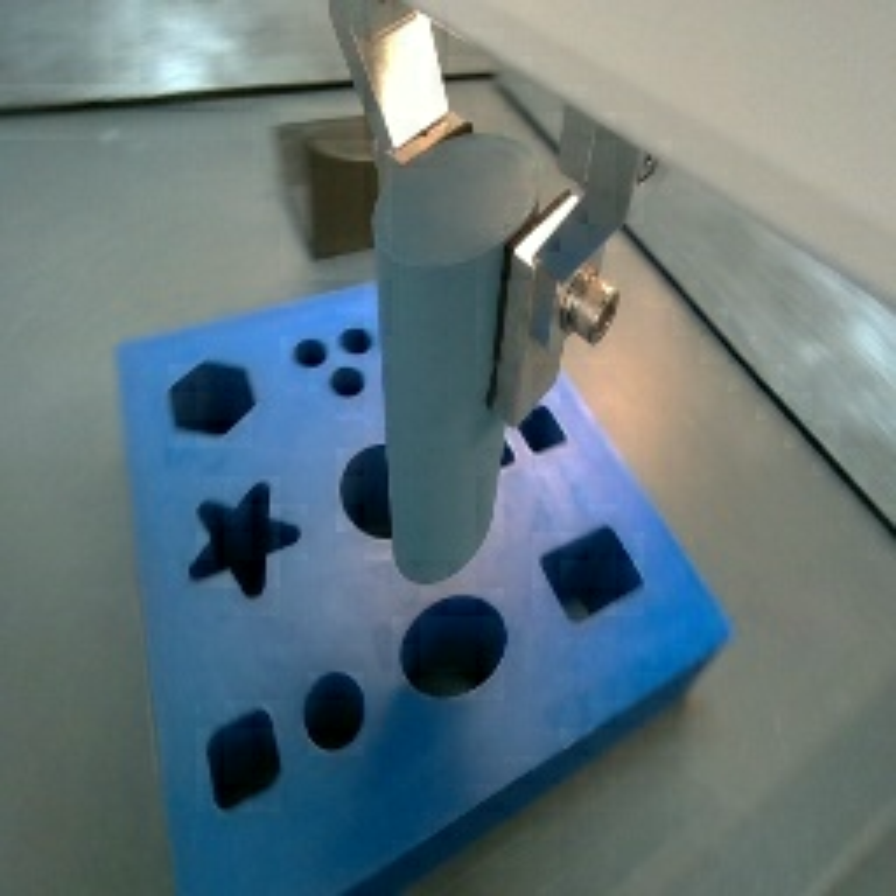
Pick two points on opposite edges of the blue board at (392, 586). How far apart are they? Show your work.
True size ≈ 23.7 cm
Edge pixels: (146, 613), (682, 556)
Size in pixels = √((682 − 146)² + (613 − 556)²) = 539 px
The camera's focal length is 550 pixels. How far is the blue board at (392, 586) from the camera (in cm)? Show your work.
Depth = focal length × true size ÷ size in pixels = 550 × 23.7 ÷ 539 = 24.2 cm
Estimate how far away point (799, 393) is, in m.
0.399
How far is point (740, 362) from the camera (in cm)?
43.1
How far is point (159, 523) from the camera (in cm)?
23.6
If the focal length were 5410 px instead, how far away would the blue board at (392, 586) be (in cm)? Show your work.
Depth = focal length × true size ÷ size in pixels = 5410 × 23.7 ÷ 539 = 237.9 cm
